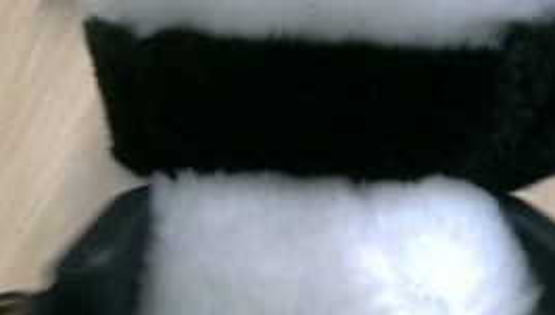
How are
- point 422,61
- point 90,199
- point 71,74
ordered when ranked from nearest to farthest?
point 422,61, point 90,199, point 71,74

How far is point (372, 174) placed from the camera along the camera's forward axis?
0.251 ft

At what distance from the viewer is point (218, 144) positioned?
7.7cm

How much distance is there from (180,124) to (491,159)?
0.052 metres

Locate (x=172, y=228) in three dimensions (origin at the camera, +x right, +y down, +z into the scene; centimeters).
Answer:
(-1.9, 1.3, 7.9)

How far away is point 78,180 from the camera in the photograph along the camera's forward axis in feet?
0.662

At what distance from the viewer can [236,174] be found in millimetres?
79

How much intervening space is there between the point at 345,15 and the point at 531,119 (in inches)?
1.55

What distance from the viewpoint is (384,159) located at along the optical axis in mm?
75

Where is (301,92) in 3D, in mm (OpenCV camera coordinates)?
(4, -10, 71)

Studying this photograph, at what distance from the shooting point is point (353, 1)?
76 millimetres

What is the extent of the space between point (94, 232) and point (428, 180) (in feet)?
0.189

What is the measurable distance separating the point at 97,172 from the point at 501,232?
6.91 inches

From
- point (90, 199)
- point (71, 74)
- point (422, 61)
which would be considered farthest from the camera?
point (71, 74)

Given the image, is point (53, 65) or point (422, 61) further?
point (53, 65)

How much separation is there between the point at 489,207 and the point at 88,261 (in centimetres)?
6.7

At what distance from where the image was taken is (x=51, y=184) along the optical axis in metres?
0.200

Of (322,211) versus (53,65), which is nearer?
(322,211)

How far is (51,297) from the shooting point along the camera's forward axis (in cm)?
6.5

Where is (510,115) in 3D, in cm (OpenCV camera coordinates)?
(3.9, -0.7, 7.6)

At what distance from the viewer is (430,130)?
0.238ft

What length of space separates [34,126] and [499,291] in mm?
213

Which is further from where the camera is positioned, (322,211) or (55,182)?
(55,182)
